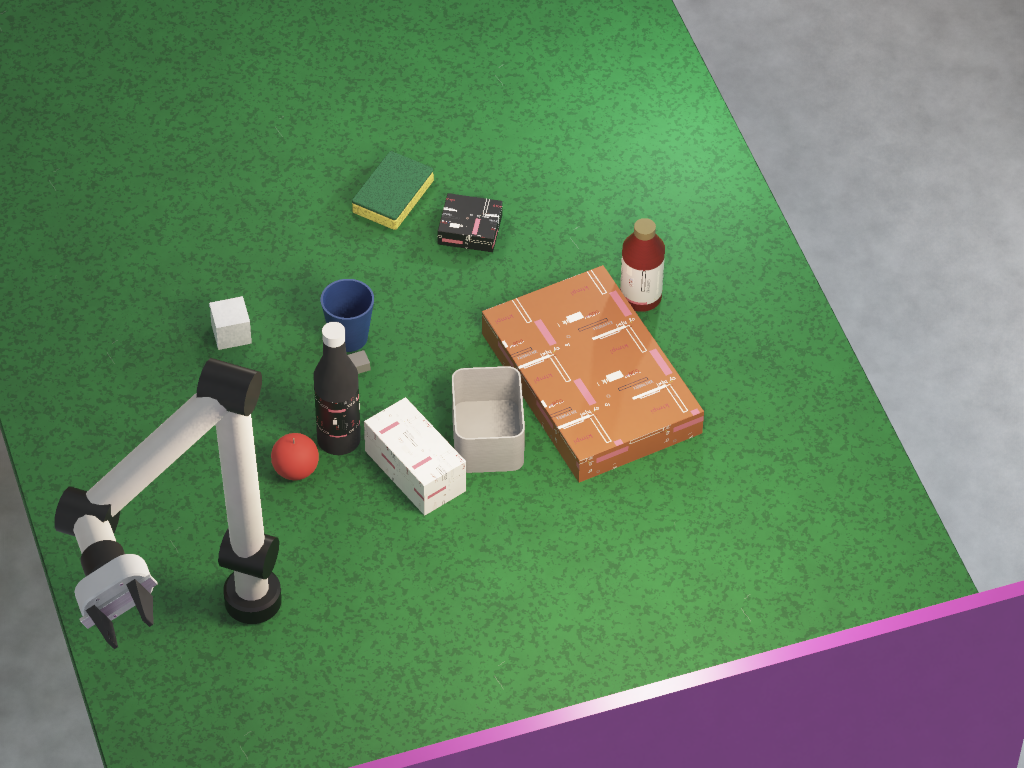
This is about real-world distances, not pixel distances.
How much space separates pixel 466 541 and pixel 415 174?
649mm

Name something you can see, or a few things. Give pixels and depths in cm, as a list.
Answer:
- cup (349, 309): 475.0 cm
- bottle (336, 395): 452.3 cm

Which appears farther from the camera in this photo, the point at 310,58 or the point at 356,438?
the point at 310,58

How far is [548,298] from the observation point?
4740mm

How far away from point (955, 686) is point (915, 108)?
2.200 m

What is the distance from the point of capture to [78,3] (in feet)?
16.967

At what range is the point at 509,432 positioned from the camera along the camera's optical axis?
4.648 metres

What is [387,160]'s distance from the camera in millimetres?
4934

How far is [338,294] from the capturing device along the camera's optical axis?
4.726 metres

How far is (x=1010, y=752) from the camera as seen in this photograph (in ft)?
14.792

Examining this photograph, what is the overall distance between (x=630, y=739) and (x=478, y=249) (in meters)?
0.961

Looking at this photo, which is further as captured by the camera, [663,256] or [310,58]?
[310,58]

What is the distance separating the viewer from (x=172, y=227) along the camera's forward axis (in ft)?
16.025

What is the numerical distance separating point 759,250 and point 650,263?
0.741 feet

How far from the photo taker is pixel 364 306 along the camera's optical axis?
473.2cm

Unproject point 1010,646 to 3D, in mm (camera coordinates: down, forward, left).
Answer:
(334, 4295, -635)

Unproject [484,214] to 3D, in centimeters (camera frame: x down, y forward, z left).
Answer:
(-24.5, 486.4, 4.0)

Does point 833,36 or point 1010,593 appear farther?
point 833,36
